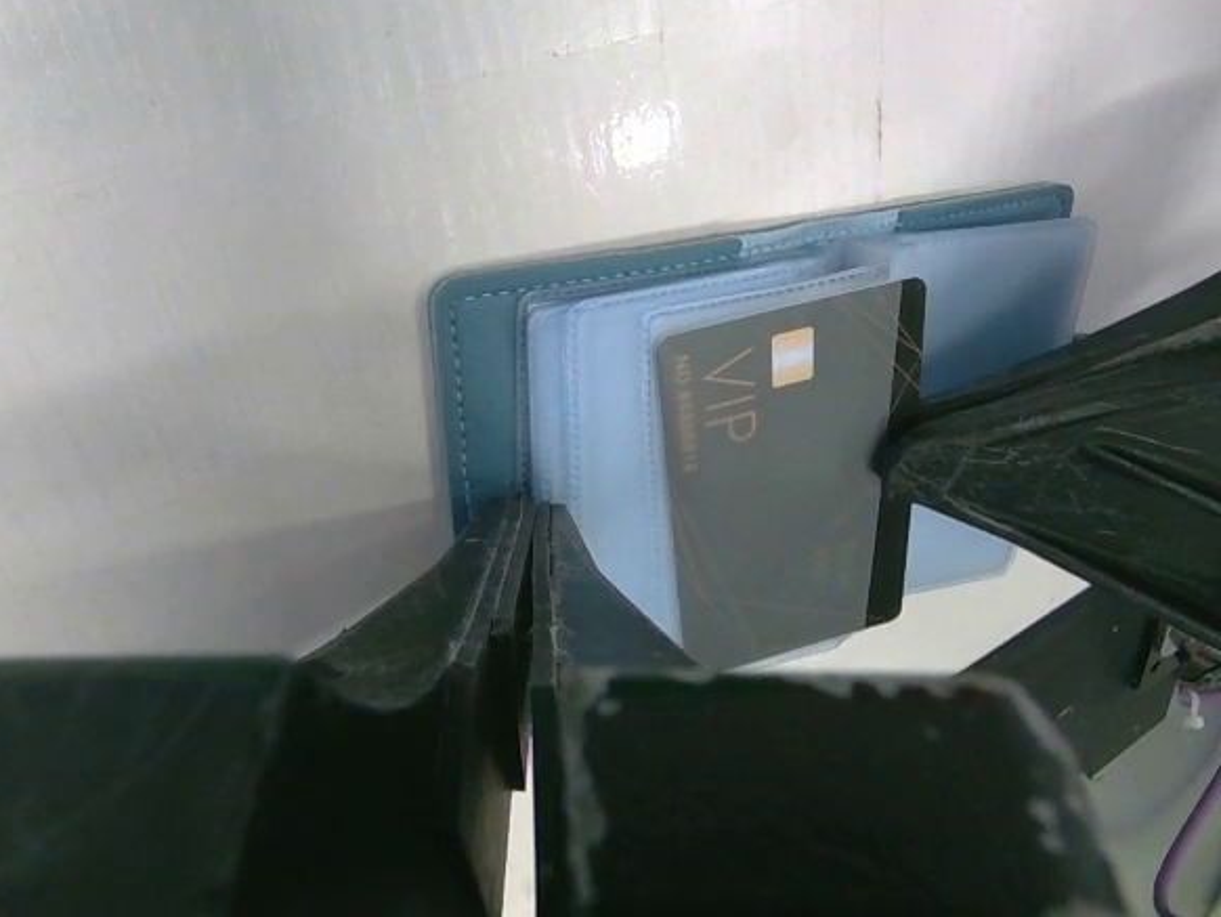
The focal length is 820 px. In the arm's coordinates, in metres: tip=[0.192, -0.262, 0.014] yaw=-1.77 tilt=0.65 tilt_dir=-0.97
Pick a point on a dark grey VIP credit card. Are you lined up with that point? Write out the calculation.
Dark grey VIP credit card: pixel (781, 401)
Going straight down, the gripper lands at: (518, 495)
Gap right in the image ≈ 0.049 m
Gap up in the image ≈ 0.015 m
Image right, in the arm's axes = (cos(yaw), sin(yaw)) = (cos(-1.77), sin(-1.77)) = (-0.198, -0.980)
Image up, in the arm's axes = (-sin(yaw), cos(yaw)) = (0.980, -0.198)
Move = gap right × image right + gap up × image up = 0.049 × (-0.198, -0.980) + 0.015 × (0.980, -0.198) = (0.005, -0.051) m
Target = tip + move = (0.192, -0.262) + (0.005, -0.051) = (0.197, -0.313) m
Length of the move = √(0.005² + (-0.051)²) = 0.051 m
Lined up (within 0.02 m)? 0.051 ≥ 0.02, so no
